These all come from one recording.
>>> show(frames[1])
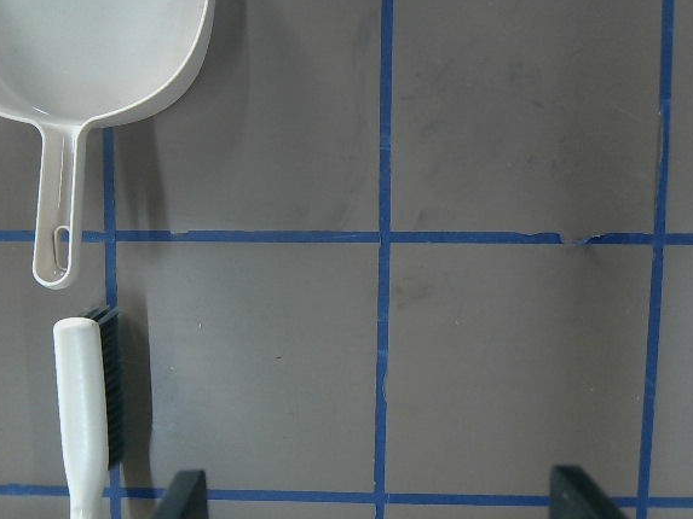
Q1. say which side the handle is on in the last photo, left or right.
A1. left

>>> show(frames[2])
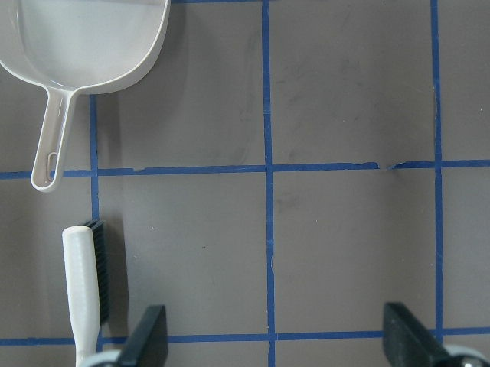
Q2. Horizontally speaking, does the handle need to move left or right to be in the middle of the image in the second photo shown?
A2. right

